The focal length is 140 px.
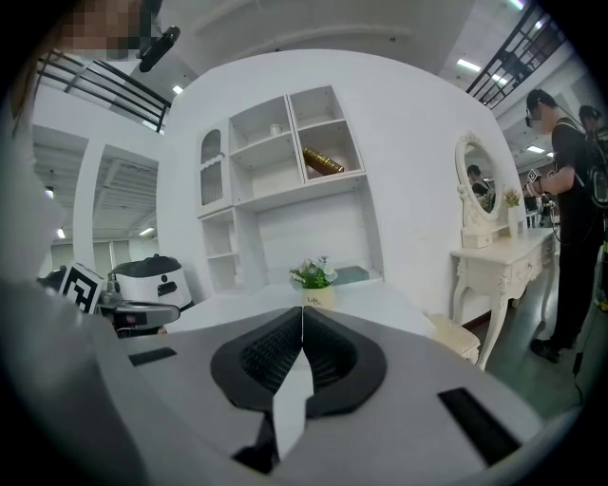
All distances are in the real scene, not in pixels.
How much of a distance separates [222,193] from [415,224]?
1152mm

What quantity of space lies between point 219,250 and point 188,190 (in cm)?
79.0

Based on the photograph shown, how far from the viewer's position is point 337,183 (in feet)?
2.180

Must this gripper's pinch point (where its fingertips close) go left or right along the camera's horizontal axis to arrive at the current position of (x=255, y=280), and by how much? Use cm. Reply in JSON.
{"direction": "left", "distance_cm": 28.7}

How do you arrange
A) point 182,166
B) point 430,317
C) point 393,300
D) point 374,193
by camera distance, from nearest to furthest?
1. point 393,300
2. point 374,193
3. point 430,317
4. point 182,166

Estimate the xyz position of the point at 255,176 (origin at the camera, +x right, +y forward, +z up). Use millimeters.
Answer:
(-358, 937, 459)

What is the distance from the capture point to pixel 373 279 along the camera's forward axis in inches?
24.50

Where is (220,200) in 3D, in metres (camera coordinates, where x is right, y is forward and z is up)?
(-0.471, 0.717, 0.223)

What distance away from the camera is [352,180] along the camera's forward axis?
2.130 ft

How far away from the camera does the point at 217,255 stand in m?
0.759

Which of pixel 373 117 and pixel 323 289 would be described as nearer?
pixel 323 289

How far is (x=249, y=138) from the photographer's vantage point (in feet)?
3.044

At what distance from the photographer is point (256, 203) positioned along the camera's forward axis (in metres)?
0.765

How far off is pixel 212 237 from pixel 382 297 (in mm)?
994

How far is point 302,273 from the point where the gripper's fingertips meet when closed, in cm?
40.9

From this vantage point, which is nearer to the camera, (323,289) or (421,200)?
(323,289)

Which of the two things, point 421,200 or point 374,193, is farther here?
point 421,200

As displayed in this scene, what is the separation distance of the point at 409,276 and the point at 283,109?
1.346 metres

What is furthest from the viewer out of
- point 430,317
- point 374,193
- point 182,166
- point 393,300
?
point 182,166

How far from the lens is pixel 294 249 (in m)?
0.910

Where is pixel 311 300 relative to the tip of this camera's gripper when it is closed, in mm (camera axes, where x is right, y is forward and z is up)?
(27, 383, -160)

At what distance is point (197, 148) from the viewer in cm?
74.9

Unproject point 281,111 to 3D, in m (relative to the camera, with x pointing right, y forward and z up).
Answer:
(-0.157, 0.749, 0.851)

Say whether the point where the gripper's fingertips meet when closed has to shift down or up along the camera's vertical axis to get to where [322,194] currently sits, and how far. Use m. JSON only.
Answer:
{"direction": "up", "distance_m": 0.326}

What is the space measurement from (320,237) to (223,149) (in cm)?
80.5

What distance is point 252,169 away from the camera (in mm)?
925

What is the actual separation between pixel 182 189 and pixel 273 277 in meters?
1.268
